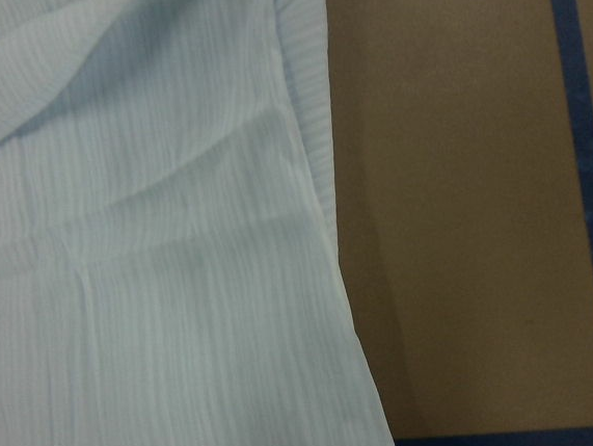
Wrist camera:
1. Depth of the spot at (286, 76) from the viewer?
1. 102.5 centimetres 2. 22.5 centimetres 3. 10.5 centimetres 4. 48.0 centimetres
2
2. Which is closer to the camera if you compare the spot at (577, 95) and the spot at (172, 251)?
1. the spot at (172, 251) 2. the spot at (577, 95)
2
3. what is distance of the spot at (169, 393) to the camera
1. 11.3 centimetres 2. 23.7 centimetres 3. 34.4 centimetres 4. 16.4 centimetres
2
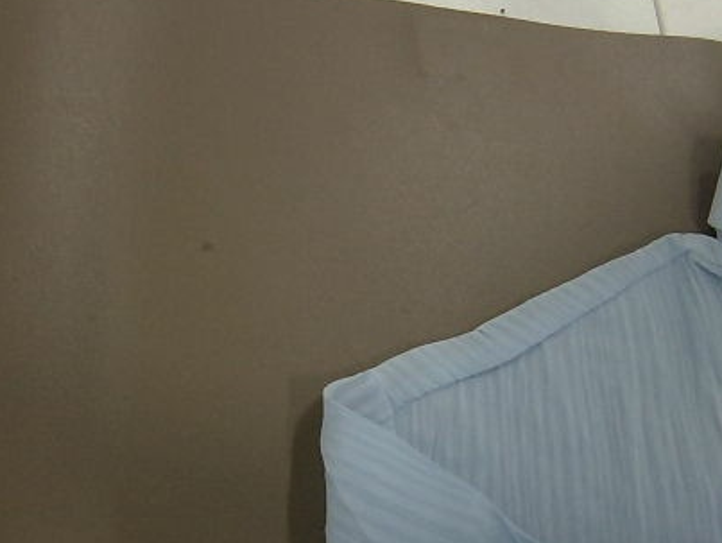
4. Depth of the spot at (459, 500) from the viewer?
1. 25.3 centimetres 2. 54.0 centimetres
1
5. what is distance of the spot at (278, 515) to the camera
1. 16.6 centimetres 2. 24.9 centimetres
2
